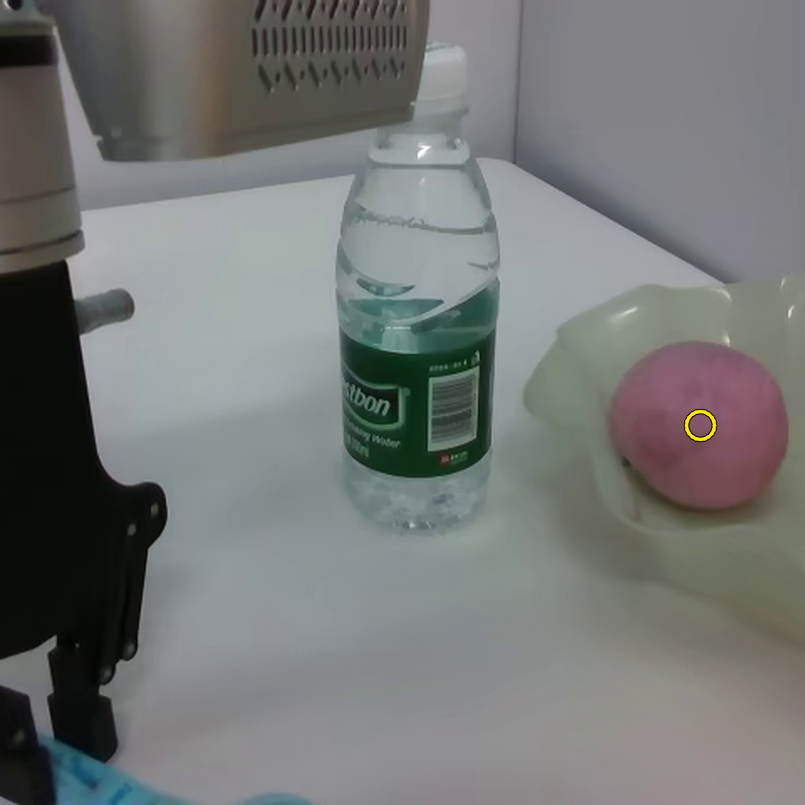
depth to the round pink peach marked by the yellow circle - 37.7 cm.
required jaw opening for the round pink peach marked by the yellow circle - 6.6 cm.
